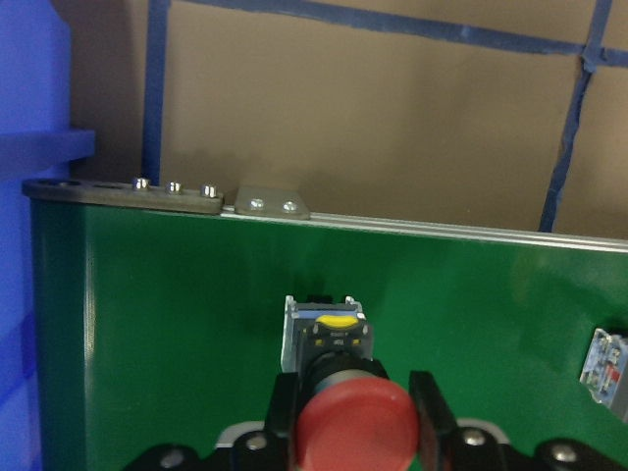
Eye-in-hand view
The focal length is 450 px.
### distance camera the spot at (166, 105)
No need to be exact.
~10 inches.

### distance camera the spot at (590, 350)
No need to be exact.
~9 inches.

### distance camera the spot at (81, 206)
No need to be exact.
~7 inches.

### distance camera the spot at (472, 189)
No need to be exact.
~11 inches.

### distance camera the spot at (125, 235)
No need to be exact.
~7 inches.

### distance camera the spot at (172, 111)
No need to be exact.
~10 inches.

